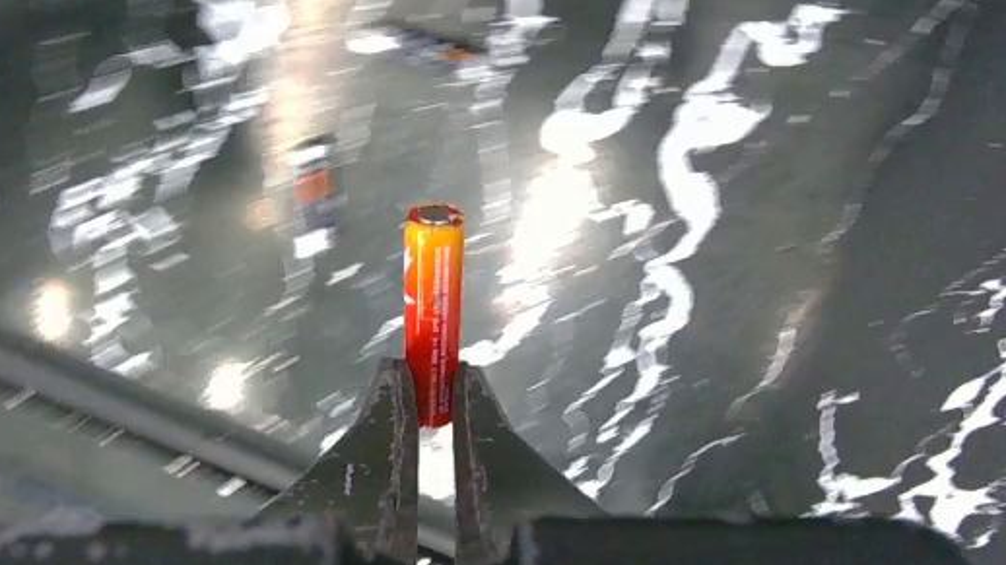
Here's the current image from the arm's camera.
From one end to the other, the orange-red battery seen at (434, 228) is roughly 4.1 centimetres.
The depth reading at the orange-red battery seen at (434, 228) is 12.1 centimetres.
